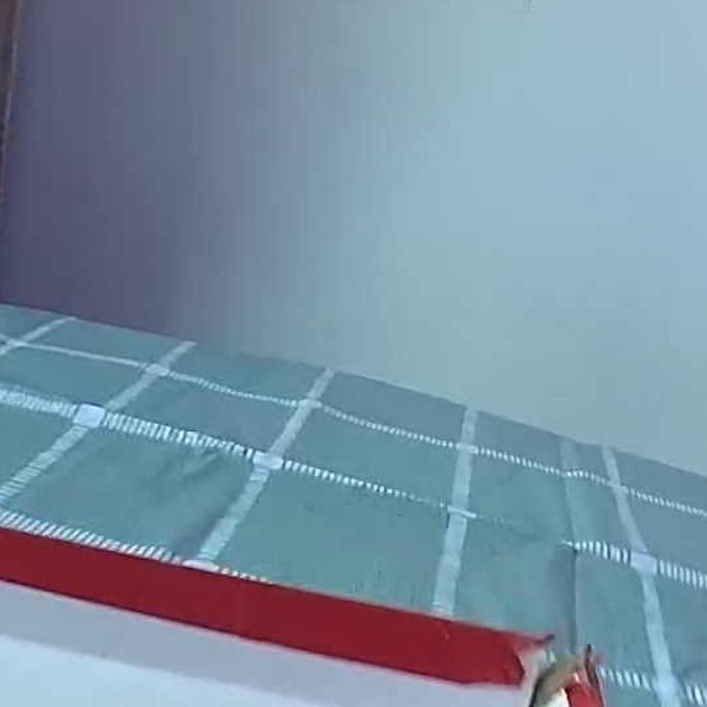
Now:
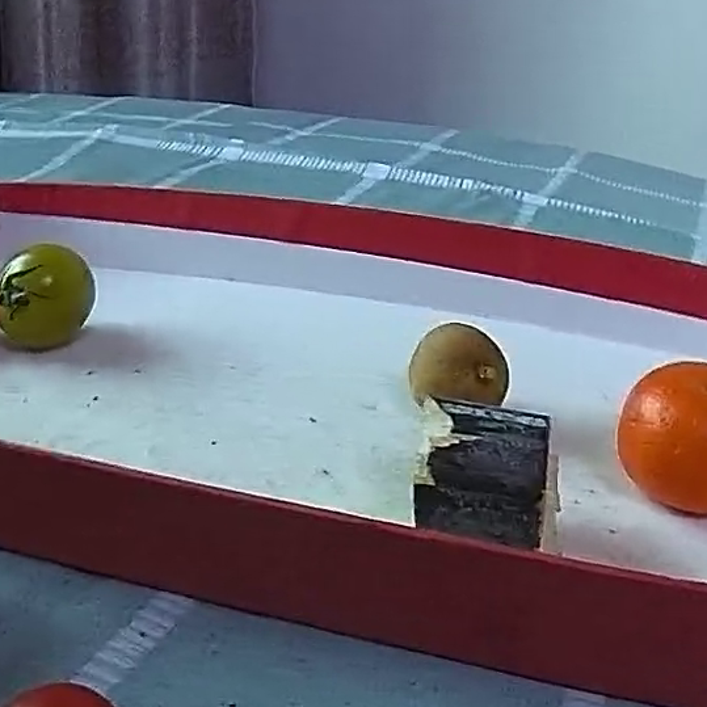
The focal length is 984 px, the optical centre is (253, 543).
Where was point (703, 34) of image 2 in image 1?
[471, 212]
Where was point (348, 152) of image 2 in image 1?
[61, 379]
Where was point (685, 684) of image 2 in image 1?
out of view
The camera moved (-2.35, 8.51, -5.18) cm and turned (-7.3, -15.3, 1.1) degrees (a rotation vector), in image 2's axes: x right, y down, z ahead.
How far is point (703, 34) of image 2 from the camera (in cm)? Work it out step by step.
In image 1: (471, 212)
Lens distortion: too large to triangulate
Depth ≈ 93.7 cm
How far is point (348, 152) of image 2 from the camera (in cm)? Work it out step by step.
In image 1: (61, 379)
Lens distortion: too large to triangulate
Depth ≈ 56.8 cm
